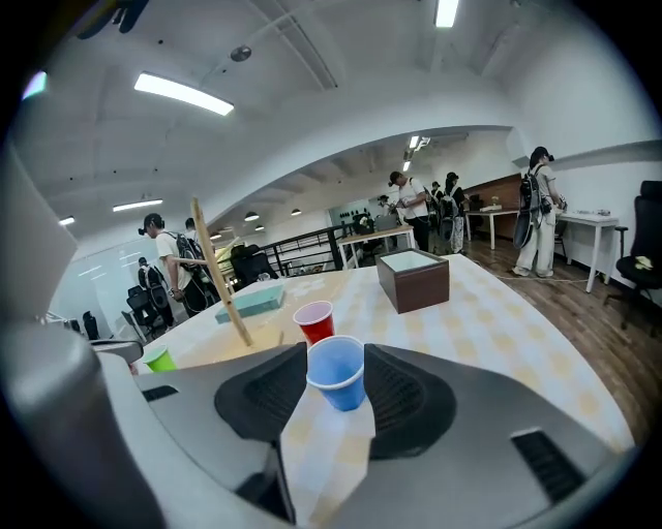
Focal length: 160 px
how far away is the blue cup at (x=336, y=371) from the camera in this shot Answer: Roughly 18.2 centimetres.
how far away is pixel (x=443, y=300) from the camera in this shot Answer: Roughly 32.2 centimetres.
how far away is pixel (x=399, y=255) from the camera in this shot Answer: Roughly 46.4 centimetres.
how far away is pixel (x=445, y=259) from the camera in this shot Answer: Roughly 31.4 centimetres.
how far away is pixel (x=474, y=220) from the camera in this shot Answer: Roughly 355.3 centimetres.
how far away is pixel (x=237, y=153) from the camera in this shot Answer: Roughly 281.8 centimetres.
